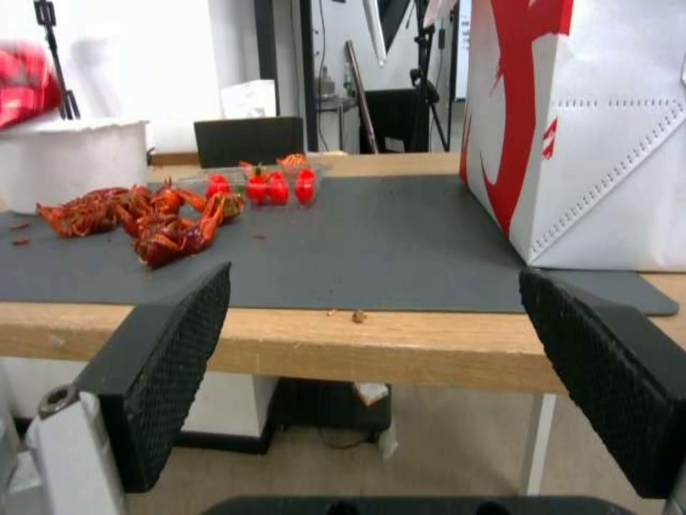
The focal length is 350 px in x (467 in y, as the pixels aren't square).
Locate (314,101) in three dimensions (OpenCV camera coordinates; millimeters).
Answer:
(-135, -514, 1531)

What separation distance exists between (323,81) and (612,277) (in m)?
1.935

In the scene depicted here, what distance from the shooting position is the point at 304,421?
1243mm

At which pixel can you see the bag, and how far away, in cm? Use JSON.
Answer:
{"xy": [593, 136], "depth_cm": 25.5}

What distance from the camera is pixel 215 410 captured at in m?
1.194

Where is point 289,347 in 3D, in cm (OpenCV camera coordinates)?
(-3.8, 4.5, 23.6)

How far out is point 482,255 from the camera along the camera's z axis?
0.321 m

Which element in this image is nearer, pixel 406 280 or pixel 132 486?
pixel 132 486

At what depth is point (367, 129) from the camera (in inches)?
105.04

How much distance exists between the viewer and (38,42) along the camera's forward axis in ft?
2.966

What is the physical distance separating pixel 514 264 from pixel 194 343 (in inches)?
11.00

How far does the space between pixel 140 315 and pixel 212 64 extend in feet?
2.991

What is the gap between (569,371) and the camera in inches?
3.86

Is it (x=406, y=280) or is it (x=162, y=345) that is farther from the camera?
(x=406, y=280)

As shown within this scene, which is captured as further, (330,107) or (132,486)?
(330,107)

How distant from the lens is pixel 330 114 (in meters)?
1.925

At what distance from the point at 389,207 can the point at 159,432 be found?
1.337ft

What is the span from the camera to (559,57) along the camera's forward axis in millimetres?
245
